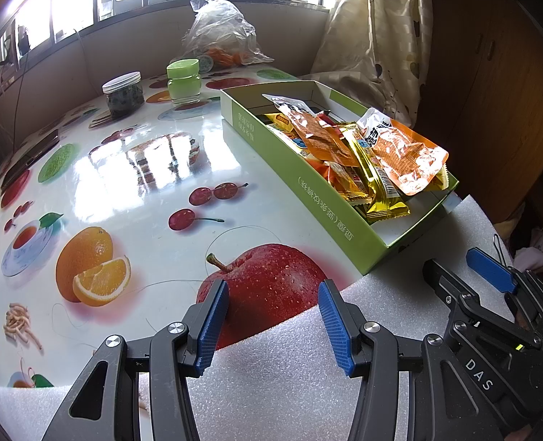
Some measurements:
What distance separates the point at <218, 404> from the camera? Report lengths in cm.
7.9 centimetres
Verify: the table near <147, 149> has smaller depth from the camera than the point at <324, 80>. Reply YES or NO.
YES
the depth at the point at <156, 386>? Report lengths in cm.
4.4 centimetres
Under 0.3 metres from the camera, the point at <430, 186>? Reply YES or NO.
YES
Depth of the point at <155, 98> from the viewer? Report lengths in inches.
12.3 inches
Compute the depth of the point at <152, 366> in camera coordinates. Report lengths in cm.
5.2 centimetres
